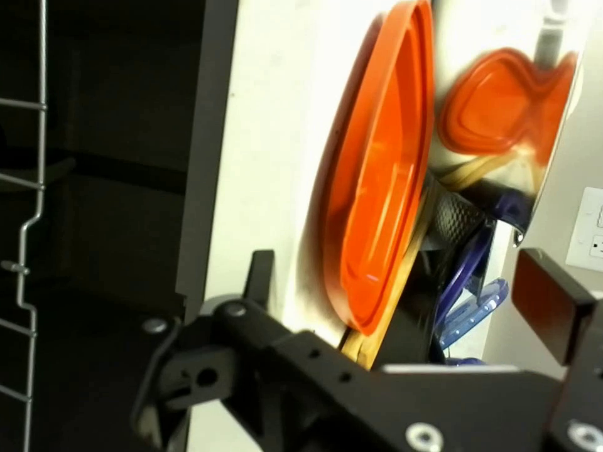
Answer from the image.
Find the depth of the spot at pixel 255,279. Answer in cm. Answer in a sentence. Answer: The camera is 13.5 centimetres from the spot at pixel 255,279.
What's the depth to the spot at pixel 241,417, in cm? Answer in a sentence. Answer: The camera is 11.1 centimetres from the spot at pixel 241,417.
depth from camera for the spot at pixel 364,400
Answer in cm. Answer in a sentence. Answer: I'd say 7.7 centimetres.
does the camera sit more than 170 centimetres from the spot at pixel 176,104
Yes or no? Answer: No
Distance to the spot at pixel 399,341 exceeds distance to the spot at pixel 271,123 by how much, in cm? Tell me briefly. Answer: Estimated 19.9 centimetres.
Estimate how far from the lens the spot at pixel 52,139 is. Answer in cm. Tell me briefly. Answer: About 95.4 centimetres.
